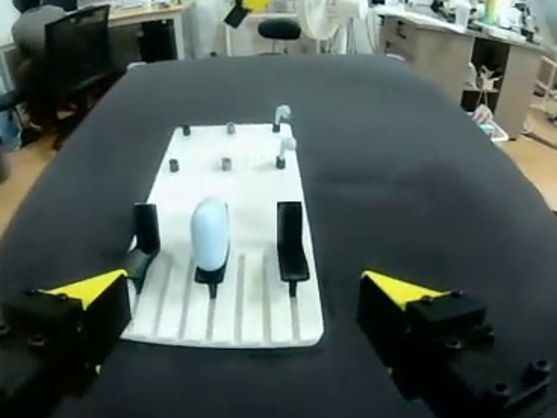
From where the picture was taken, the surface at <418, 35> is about 50 inches away.
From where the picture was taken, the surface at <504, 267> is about 10 inches away.
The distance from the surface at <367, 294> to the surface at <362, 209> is 8 inches.
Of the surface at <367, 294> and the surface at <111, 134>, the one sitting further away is the surface at <111, 134>.
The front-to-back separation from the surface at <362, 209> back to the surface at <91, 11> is 36 inches.
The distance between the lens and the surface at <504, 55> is 51 inches.
